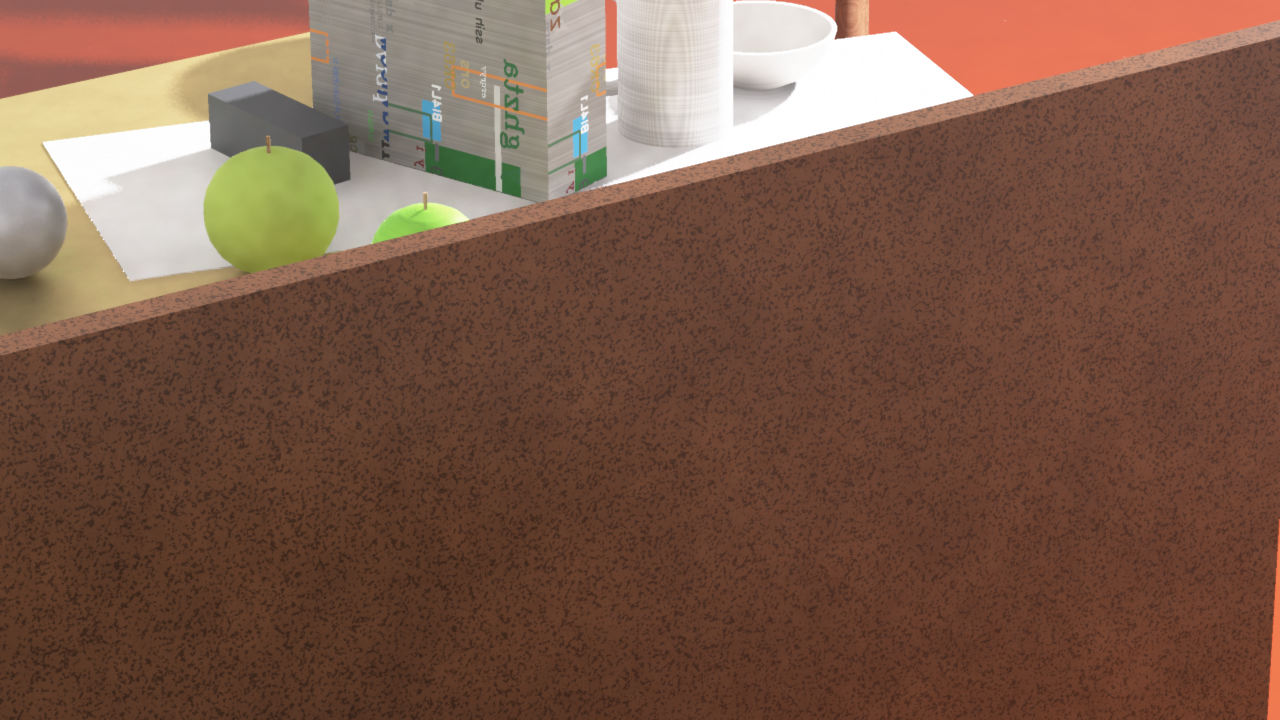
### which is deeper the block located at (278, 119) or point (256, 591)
the block located at (278, 119)

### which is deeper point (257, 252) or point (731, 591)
point (257, 252)

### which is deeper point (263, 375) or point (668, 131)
point (668, 131)

